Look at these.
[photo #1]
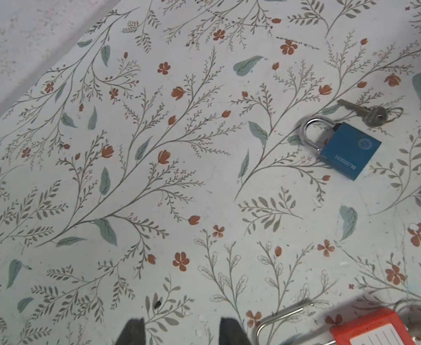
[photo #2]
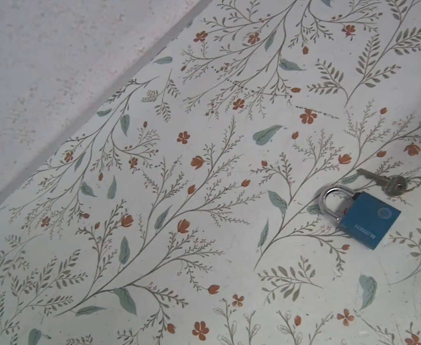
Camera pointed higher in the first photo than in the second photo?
no
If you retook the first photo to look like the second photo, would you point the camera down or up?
up
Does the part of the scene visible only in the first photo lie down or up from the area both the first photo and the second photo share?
down
